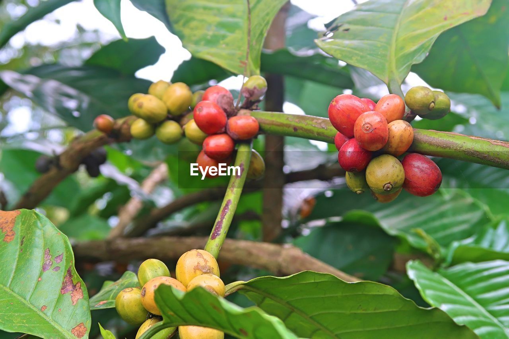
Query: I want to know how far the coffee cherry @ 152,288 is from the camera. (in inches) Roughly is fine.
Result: Approx. 8 inches
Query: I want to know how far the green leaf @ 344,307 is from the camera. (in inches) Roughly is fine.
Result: Approx. 9 inches
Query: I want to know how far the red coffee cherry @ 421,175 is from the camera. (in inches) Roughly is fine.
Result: Approx. 8 inches
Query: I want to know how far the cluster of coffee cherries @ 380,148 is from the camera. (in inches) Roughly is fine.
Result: Approx. 8 inches
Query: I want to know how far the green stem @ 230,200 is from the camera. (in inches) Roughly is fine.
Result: Approx. 8 inches
